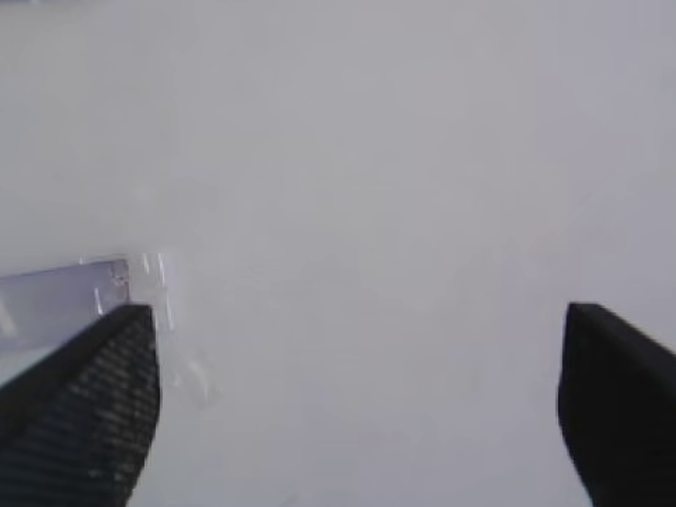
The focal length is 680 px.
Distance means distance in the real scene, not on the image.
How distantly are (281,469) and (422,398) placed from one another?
0.244ft

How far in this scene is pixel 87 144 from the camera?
298 mm

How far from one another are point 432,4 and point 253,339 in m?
0.173

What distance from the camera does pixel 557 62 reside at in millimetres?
310

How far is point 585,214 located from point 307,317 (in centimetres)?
14.1

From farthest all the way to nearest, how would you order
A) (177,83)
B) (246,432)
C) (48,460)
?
(246,432) → (177,83) → (48,460)

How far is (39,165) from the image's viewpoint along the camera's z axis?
297mm

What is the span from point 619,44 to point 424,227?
0.125 meters

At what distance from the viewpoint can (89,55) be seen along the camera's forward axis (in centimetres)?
29.1

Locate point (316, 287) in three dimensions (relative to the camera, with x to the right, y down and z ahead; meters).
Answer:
(-0.010, 0.016, 0.318)

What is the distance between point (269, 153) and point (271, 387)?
108 millimetres

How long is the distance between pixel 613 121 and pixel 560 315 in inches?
3.80

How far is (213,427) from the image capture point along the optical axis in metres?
0.324

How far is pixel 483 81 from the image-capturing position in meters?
0.309

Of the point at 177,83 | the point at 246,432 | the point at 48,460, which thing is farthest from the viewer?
the point at 246,432

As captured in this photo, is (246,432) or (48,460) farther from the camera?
(246,432)

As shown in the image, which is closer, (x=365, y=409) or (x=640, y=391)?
(x=640, y=391)

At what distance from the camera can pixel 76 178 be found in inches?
11.79

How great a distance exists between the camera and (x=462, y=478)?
340mm

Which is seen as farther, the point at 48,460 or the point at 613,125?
the point at 613,125

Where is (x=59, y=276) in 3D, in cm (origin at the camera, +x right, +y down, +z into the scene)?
(-12.1, 1.0, 30.6)

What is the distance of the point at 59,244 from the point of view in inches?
11.95

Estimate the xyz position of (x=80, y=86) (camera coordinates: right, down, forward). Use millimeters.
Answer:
(-109, -72, 293)
